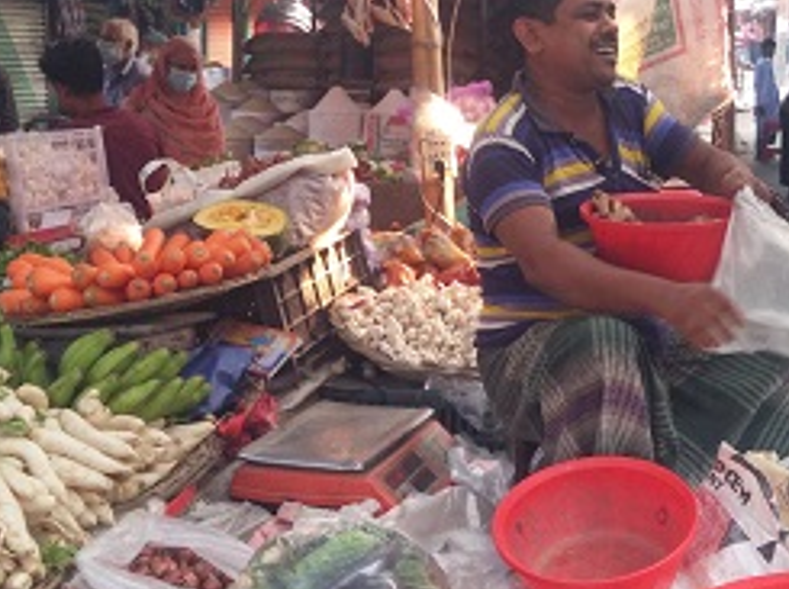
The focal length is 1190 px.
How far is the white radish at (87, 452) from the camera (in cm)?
310.6
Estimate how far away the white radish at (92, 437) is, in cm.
323.0
